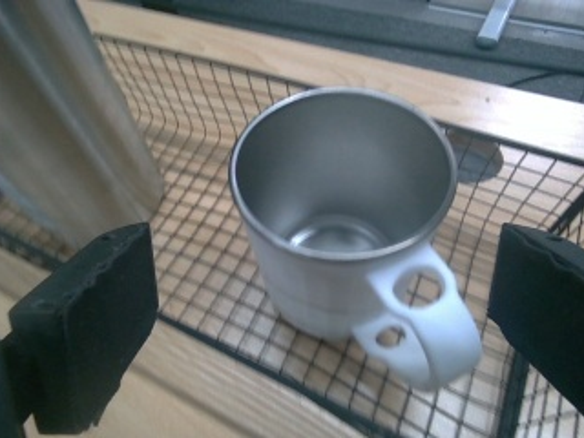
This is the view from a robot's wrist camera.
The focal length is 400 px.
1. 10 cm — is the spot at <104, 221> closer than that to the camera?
no
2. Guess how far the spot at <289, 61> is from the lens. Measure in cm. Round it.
36
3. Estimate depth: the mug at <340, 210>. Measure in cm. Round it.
24
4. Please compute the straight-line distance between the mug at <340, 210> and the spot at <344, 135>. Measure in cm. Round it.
6
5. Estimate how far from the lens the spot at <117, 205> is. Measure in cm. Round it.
24
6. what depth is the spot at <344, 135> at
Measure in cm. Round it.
20
